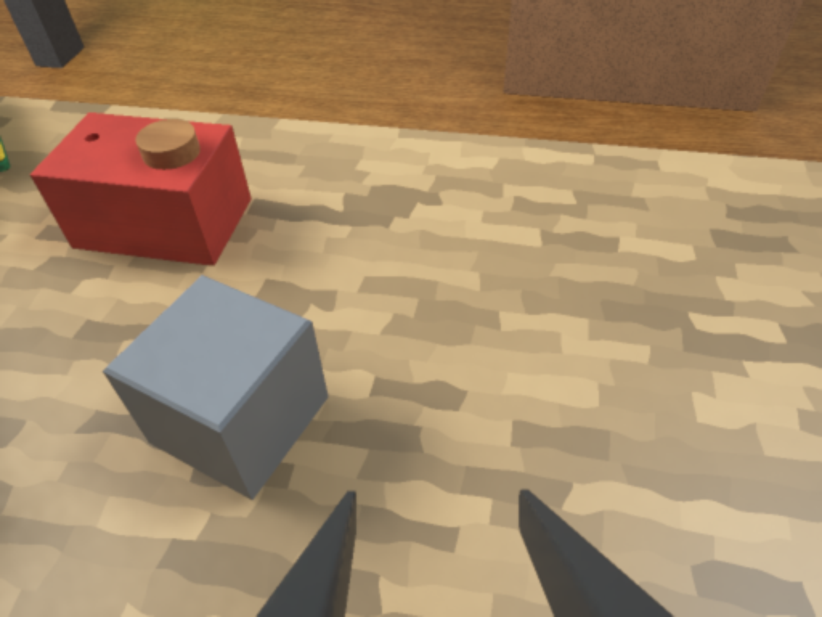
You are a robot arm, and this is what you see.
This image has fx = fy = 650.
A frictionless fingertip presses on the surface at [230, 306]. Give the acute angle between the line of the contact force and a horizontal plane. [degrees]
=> ~90°
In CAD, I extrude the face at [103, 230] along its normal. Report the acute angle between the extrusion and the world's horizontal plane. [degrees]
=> ~0°
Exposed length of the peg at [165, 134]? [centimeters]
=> ~1.0 cm
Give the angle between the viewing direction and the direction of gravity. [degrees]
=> ~41°
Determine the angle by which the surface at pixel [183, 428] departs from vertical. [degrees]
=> ~0°
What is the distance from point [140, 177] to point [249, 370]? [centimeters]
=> ~13.2 cm
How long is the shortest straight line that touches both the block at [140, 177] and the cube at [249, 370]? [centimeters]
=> ~5.8 cm
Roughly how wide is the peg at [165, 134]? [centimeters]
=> ~2.7 cm
